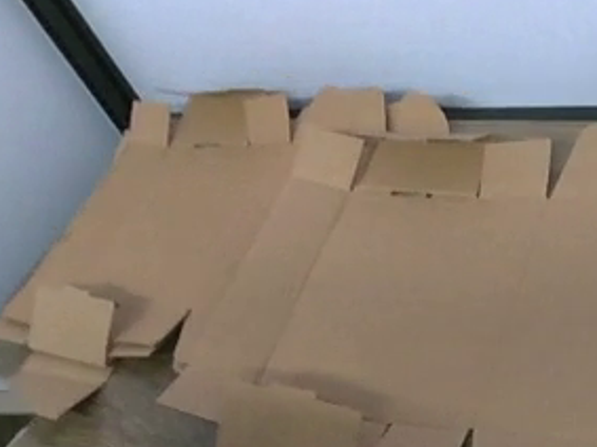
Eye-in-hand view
**Which is farther out, the surface at (446, 365) or the surface at (378, 214)?**
surface at (378, 214)

**Could you estimate how far the surface at (475, 106) is from the camera (centimeters)?**
64.9

**Estimate the camera's range to the surface at (534, 7). Report lengths in centimeters.**
55.8

**Quick one: depth of the surface at (214, 355) (centimeters)?**
53.4

**Give the depth of the surface at (89, 380) relative to the camera. Report lengths in centimeters.**
59.5

**Let me know the depth of the surface at (264, 53). Report lengths in centimeters.**
73.0

